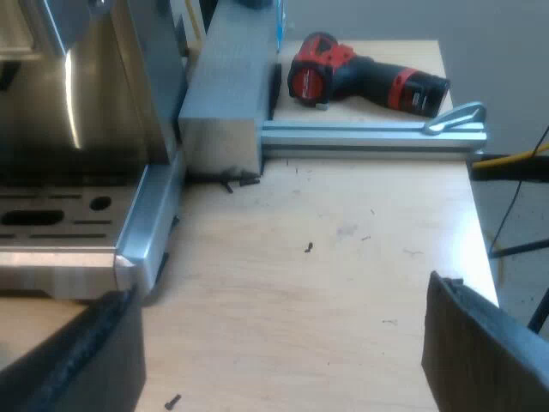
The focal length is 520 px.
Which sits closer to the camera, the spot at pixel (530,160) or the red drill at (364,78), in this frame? red drill at (364,78)
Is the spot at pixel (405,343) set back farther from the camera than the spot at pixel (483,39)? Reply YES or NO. NO
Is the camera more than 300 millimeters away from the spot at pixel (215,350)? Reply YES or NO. YES
